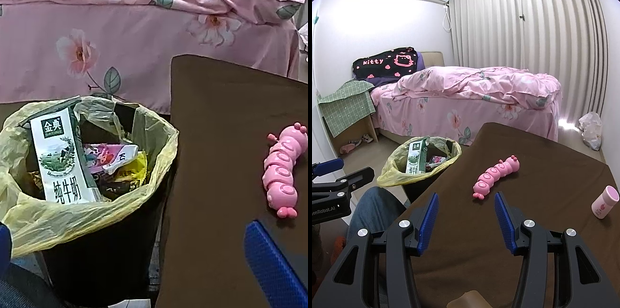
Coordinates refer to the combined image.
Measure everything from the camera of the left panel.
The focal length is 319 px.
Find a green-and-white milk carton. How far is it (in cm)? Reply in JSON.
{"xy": [59, 158], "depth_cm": 37.4}
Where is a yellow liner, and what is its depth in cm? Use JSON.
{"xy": [6, 194], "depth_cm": 31.0}
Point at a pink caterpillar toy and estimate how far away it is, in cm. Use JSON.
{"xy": [284, 173], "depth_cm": 29.0}
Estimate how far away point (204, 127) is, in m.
0.38
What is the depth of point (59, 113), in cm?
39.6
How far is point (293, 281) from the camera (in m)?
0.07
